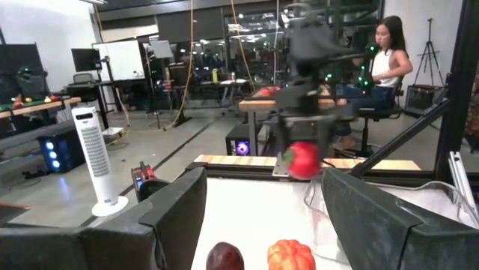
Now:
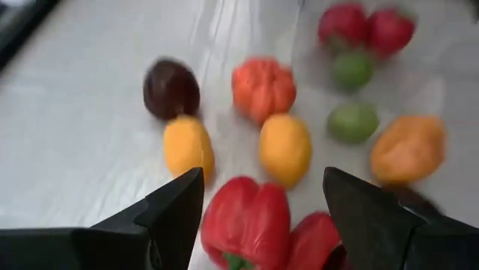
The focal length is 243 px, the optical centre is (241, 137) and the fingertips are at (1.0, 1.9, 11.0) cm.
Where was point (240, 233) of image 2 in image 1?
out of view
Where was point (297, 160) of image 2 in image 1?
out of view
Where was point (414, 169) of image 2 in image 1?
out of view
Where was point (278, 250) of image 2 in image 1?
out of view
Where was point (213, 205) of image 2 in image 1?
out of view
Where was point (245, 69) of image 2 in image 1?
[276, 246]
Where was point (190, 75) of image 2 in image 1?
[238, 251]
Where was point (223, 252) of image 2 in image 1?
out of view
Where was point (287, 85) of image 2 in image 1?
[306, 255]
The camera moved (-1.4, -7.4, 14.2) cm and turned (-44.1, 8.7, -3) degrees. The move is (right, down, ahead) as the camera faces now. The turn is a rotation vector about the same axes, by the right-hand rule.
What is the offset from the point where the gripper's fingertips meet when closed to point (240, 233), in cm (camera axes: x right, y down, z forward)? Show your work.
Match in image 1: out of view, so can't triangulate
Estimated depth: about 18.9 cm
Right of the camera = (x - centre x) * depth / focal length = (240 - 241) * 18.9 / 243 = -0.1 cm
Down from the camera = (y - centre y) * depth / focal length = (233 - 137) * 18.9 / 243 = 7.5 cm
From the fingertips = (right, down, depth) - fingertips = (-0.1, 7.5, 18.9) - (1.0, 1.9, 11.0) = (-1.1, 5.6, 7.9) cm
Would the fingertips close on that exact spot? no
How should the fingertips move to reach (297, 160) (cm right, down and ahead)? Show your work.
Match in image 1: out of view, so can't triangulate
Estimated depth: about 24.4 cm
Right of the camera = (x - centre x) * depth / focal length = (297 - 241) * 24.4 / 243 = 5.6 cm
Down from the camera = (y - centre y) * depth / focal length = (160 - 137) * 24.4 / 243 = 2.3 cm
From the fingertips = (right, down, depth) - fingertips = (5.6, 2.3, 24.4) - (1.0, 1.9, 11.0) = (4.6, 0.4, 13.4) cm
Would the fingertips close on that exact spot? no
